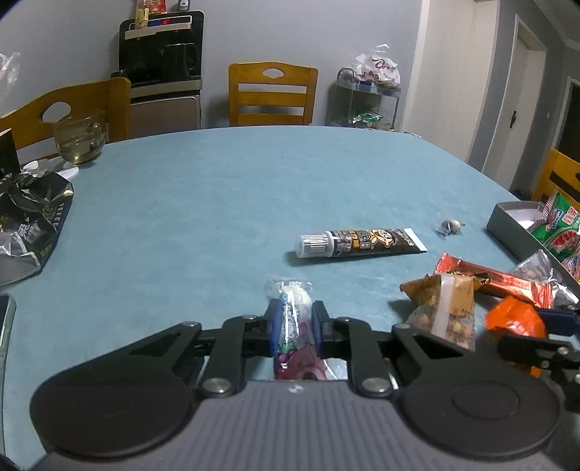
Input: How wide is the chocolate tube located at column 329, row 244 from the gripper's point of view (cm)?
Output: Something like 2.1cm.
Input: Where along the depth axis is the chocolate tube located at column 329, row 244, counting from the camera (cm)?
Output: Estimated at 21.5cm.
